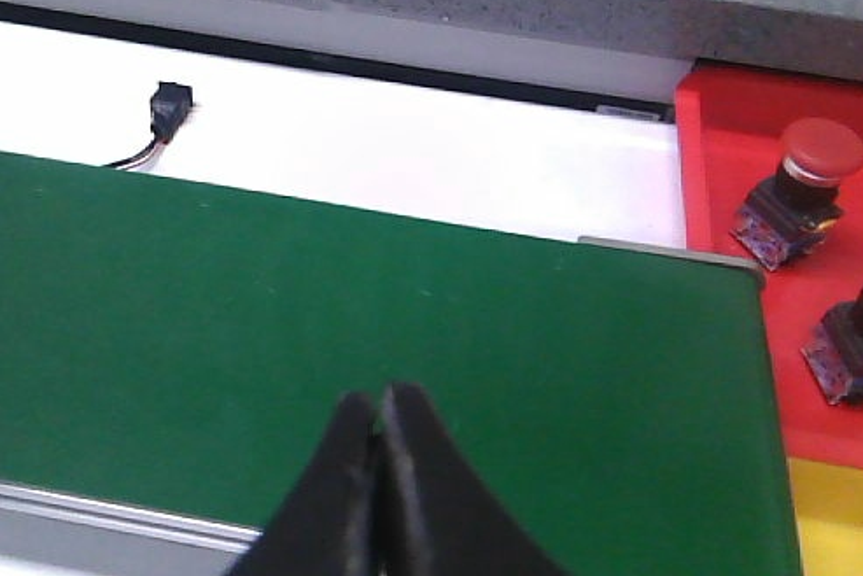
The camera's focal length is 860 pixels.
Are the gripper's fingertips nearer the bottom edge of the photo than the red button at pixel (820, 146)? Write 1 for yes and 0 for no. 1.
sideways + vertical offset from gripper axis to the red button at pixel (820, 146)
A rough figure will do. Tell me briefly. Shift 204 millimeters right and 39 millimeters down.
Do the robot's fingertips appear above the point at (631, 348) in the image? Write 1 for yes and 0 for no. 0.
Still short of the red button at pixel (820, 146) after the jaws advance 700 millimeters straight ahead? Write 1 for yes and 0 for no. 0
